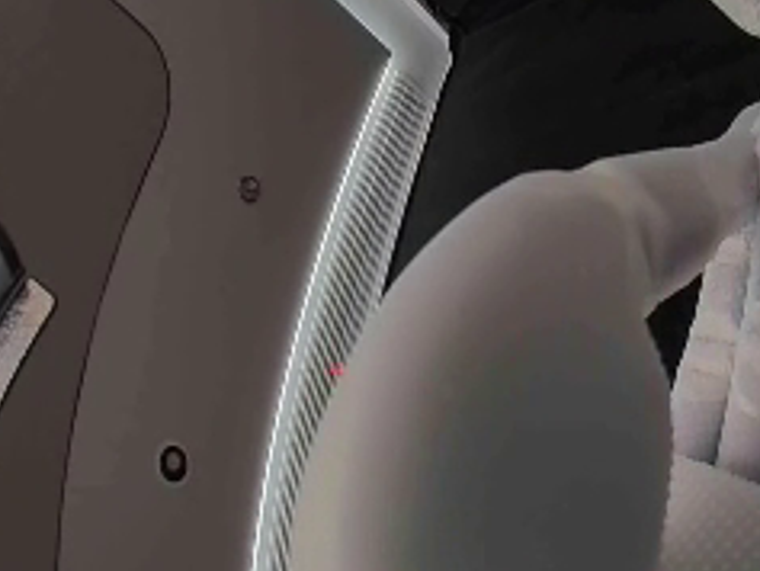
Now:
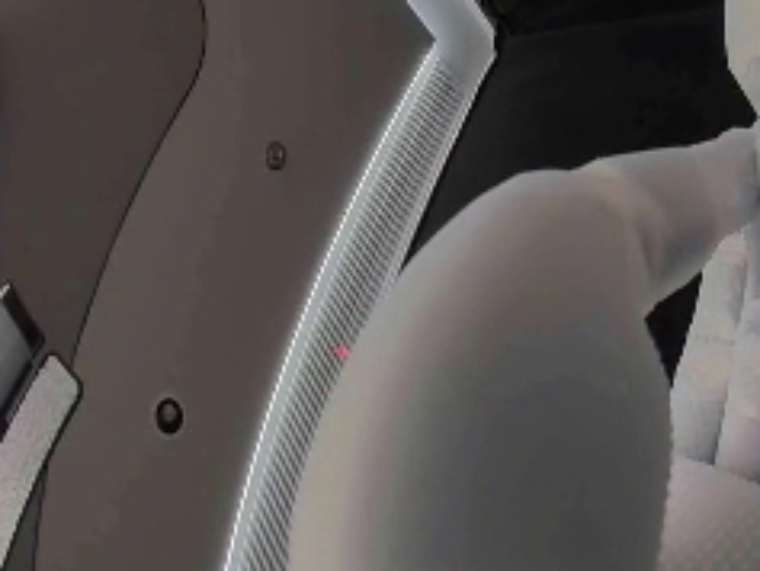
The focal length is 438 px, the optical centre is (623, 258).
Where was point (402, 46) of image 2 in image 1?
[360, 65]
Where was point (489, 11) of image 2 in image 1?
[440, 17]
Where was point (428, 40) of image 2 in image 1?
[384, 55]
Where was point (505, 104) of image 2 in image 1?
[466, 99]
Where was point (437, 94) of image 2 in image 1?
[400, 106]
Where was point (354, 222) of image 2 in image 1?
[333, 243]
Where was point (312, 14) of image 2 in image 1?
[269, 49]
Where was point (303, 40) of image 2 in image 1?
[263, 75]
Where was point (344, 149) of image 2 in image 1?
[315, 172]
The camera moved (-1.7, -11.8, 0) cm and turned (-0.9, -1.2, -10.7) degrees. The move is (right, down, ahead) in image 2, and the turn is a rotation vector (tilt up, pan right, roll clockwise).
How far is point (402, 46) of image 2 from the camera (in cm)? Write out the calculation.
In image 1: (360, 65)
Lens distortion: too large to triangulate
Depth by eye ≈ 113.0 cm
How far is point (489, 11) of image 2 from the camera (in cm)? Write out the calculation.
In image 1: (440, 17)
Lens distortion: too large to triangulate
Depth by eye ≈ 135.9 cm
